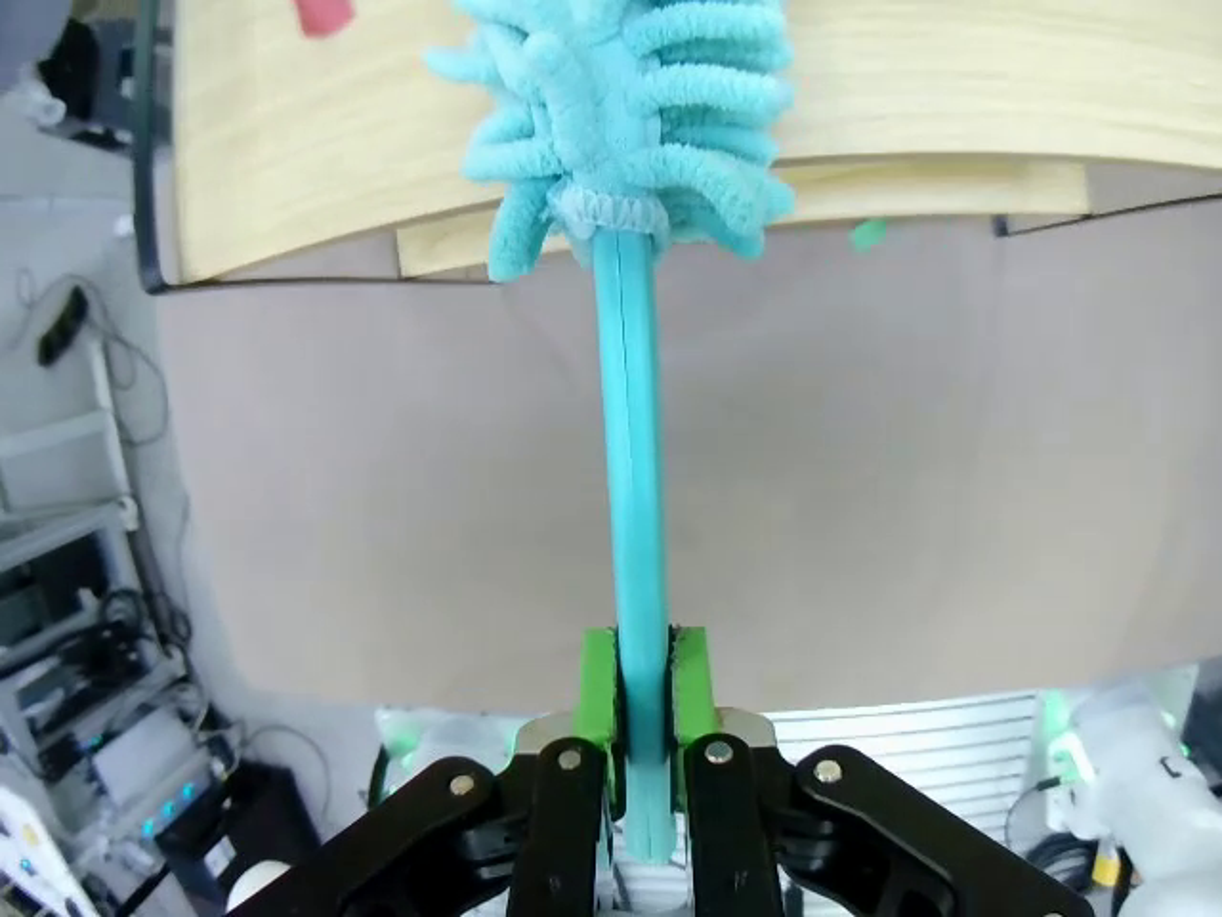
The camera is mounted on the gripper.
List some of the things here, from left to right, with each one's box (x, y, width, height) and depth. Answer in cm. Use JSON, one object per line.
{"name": "light wooden board", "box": [158, 208, 1064, 505], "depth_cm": 50.6}
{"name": "light wooden board", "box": [176, 0, 1046, 279], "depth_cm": 19.3}
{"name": "light wooden board", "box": [397, 159, 691, 118], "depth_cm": 32.0}
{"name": "green tape piece", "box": [573, 629, 46, 177], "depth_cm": 12.2}
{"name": "green tape piece", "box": [672, 629, 48, 120], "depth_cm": 11.9}
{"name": "green tape piece", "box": [850, 218, 38, 36], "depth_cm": 47.8}

